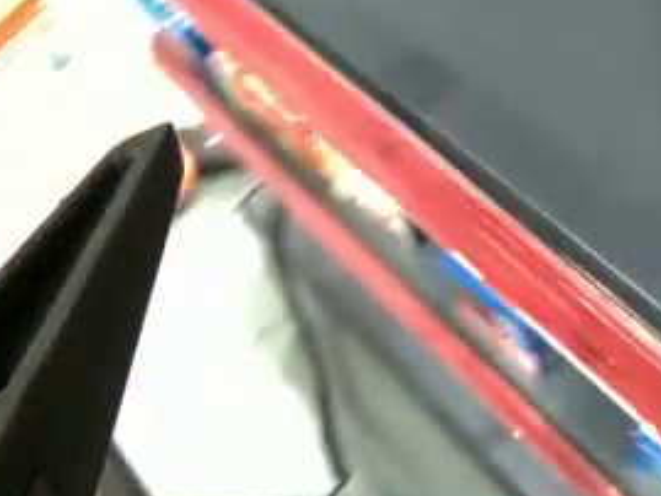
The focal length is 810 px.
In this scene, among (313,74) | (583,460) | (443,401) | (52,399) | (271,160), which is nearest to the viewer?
(52,399)

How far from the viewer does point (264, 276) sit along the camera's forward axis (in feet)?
4.762

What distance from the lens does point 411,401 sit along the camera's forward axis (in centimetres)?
126.6

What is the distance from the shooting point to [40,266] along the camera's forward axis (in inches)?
3.85

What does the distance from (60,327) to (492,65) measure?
29.9 cm

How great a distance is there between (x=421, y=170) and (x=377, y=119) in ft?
0.104

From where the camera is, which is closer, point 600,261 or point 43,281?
point 43,281

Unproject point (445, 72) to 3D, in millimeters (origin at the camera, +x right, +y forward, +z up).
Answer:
(53, 361, 81)

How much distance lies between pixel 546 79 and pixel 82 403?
293 millimetres

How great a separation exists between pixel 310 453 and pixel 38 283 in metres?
1.337

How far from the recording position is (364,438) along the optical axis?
139.3 centimetres

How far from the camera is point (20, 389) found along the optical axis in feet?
0.269

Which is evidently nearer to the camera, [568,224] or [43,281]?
[43,281]

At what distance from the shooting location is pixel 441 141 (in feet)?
1.139

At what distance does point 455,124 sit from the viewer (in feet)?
1.144

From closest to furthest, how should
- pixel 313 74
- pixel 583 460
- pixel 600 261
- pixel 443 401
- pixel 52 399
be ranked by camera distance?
pixel 52 399, pixel 600 261, pixel 313 74, pixel 583 460, pixel 443 401

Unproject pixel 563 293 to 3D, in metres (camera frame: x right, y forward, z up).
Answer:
(0.094, 0.318, -0.018)

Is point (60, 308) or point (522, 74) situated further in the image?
point (522, 74)

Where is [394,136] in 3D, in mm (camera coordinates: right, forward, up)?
(29, 356, 50)

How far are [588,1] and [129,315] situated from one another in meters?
0.313

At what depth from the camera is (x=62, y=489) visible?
3.55 inches

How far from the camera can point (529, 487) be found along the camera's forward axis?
3.512 feet

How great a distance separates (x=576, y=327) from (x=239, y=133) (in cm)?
64.1
